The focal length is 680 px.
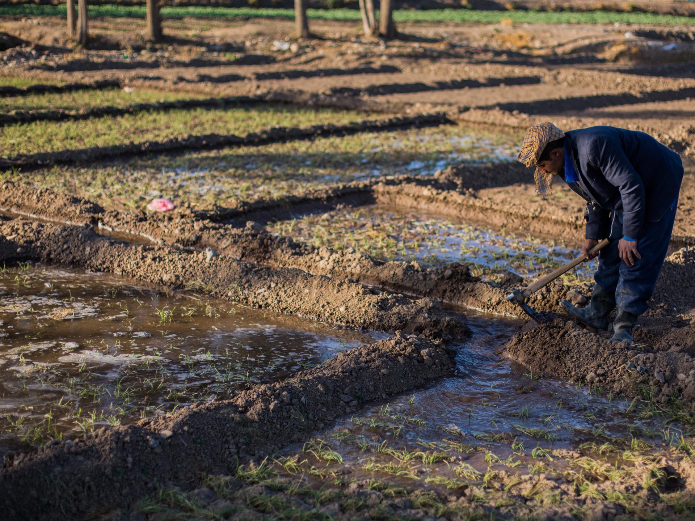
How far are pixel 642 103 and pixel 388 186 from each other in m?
9.18

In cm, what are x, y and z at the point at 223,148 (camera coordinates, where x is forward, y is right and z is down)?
(1122, -201, -183)

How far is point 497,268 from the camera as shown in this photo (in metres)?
6.34

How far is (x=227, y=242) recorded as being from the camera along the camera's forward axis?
6.84 metres

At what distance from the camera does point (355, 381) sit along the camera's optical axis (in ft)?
13.8

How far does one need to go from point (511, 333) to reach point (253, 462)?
97.3 inches

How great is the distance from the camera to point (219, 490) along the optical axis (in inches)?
127

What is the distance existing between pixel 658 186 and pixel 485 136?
847cm

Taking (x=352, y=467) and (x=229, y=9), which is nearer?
(x=352, y=467)

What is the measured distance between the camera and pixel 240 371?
460 cm

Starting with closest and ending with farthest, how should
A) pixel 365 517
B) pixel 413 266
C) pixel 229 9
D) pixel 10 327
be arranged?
1. pixel 365 517
2. pixel 10 327
3. pixel 413 266
4. pixel 229 9

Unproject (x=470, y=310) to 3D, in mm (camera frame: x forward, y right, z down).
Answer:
(5679, 1032, 419)

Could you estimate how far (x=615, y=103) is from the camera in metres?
14.9

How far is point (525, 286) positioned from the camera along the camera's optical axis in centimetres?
560

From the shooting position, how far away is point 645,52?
23.8 m

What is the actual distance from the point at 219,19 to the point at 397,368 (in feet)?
108

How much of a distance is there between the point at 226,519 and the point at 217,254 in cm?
388

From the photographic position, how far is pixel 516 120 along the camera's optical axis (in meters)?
12.8

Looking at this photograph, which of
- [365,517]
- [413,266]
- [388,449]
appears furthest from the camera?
[413,266]

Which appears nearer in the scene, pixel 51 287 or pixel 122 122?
pixel 51 287

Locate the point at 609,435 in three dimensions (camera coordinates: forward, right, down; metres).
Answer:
(3.79, 1.48, 0.99)

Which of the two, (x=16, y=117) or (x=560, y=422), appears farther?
(x=16, y=117)

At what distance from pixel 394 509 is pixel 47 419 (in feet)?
7.02
